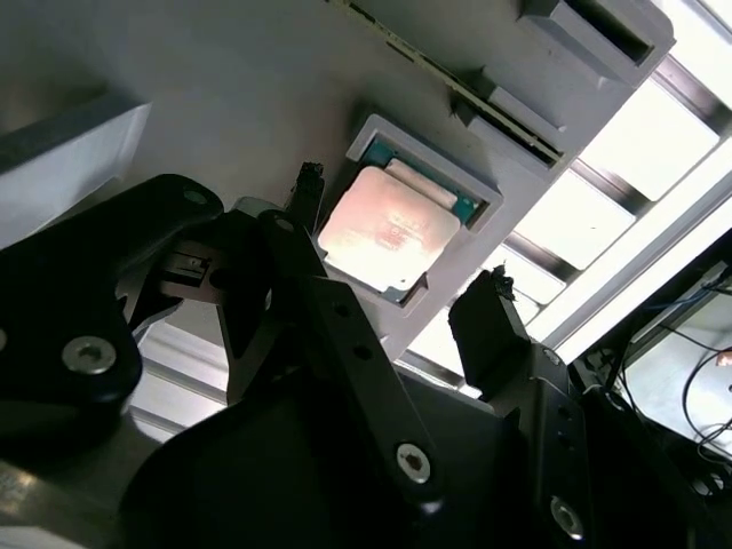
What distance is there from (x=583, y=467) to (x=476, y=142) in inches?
4.63

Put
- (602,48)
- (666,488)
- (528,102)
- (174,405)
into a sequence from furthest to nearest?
1. (174,405)
2. (528,102)
3. (602,48)
4. (666,488)

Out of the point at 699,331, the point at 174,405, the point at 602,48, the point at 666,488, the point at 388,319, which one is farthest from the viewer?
the point at 699,331

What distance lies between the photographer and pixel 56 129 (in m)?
0.123

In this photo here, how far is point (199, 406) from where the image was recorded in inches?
9.93

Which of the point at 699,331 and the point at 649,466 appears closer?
the point at 649,466

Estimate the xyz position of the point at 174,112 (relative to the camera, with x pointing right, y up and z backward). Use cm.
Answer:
(-6.8, 5.7, -16.1)

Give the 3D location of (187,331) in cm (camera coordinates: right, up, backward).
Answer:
(-8.4, -2.8, -21.6)

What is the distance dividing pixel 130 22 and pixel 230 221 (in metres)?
0.091

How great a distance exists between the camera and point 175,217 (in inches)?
3.67

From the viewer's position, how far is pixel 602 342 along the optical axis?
1.256m

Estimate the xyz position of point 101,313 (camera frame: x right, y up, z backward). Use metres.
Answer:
(-0.039, -0.006, -0.067)

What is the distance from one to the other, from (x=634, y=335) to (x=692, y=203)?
980 mm

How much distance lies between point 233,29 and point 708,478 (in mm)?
2021

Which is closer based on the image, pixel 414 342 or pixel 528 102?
pixel 528 102

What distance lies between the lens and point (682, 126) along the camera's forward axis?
6.58 inches

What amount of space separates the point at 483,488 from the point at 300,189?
9.0 cm

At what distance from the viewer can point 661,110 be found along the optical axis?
16.4 centimetres

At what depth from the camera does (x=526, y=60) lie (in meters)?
0.149

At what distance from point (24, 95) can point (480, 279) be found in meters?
0.171

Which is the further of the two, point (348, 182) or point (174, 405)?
point (174, 405)

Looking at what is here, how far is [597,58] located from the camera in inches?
5.12

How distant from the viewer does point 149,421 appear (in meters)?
0.261
